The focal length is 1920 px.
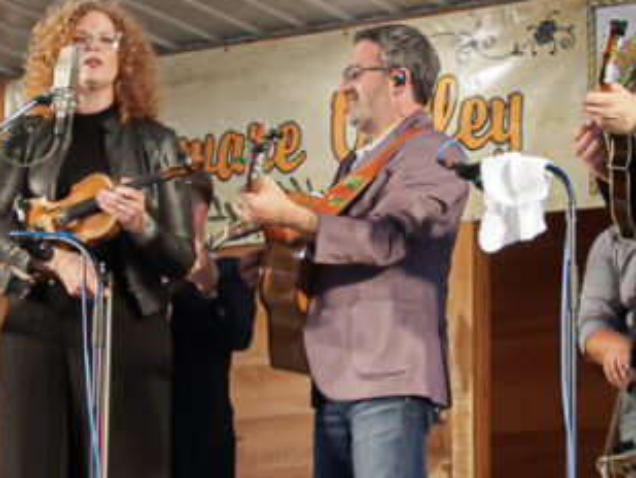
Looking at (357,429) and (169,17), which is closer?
(357,429)

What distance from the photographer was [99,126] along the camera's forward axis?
5030 millimetres

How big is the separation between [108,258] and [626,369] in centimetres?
176

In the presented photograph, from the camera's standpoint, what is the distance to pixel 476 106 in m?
8.12

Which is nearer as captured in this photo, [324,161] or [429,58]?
[429,58]

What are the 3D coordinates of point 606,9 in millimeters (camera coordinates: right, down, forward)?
(1198, -953, 7926)

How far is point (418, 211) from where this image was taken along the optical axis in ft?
15.1

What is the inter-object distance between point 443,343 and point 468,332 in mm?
3278

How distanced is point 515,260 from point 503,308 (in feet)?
0.79

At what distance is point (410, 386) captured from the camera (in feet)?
14.7

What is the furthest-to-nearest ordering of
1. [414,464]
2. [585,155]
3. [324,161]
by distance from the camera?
[324,161] → [414,464] → [585,155]

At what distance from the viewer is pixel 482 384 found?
7969 mm

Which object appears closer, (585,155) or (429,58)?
(585,155)

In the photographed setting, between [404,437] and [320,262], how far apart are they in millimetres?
511

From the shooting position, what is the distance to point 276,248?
489cm

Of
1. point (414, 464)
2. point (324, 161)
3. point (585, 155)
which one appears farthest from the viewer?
point (324, 161)

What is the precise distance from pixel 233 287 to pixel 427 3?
270 cm

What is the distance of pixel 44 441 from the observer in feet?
15.5

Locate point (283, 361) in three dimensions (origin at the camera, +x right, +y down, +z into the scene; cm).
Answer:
(-9, 32, 511)

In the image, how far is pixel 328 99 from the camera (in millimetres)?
8522

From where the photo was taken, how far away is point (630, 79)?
4.34 m

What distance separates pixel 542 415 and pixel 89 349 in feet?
15.8

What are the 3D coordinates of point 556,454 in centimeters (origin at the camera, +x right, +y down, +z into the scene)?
(111, 99, 893)
